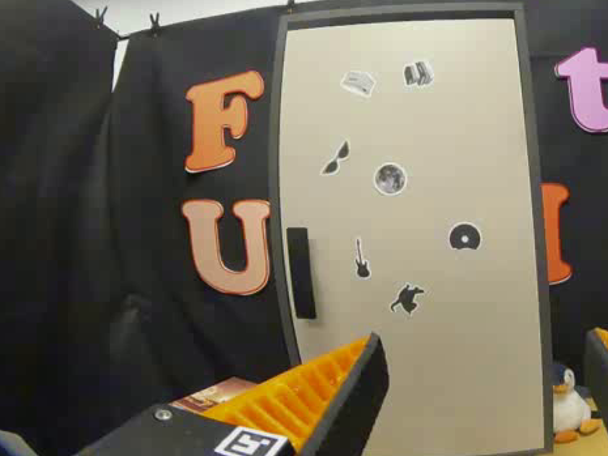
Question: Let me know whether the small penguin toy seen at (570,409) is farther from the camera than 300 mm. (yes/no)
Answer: yes

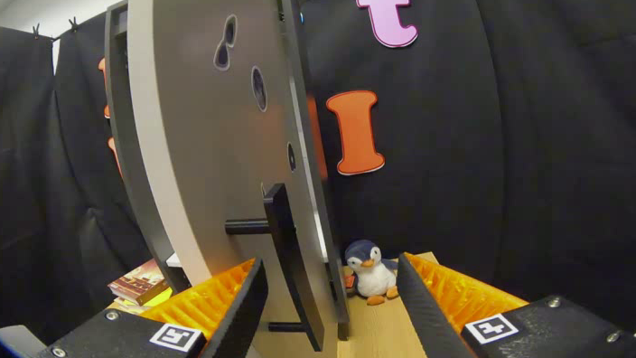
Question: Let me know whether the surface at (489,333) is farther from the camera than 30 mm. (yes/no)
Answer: yes

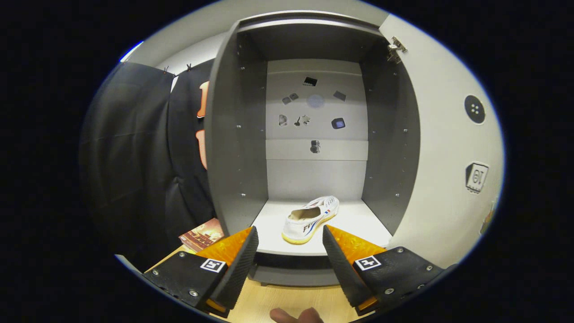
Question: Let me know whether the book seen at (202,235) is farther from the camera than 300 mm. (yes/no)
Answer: yes

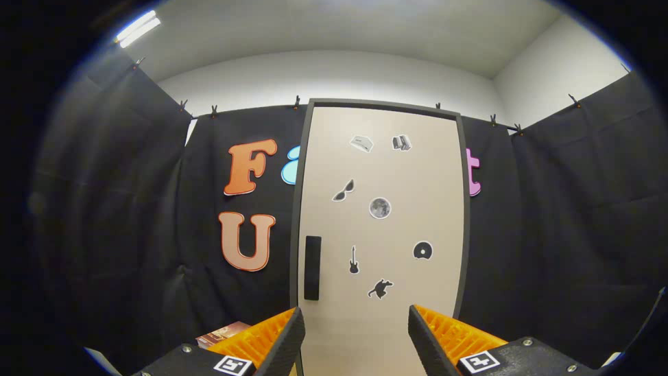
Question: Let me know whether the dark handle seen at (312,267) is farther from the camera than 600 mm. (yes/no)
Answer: no

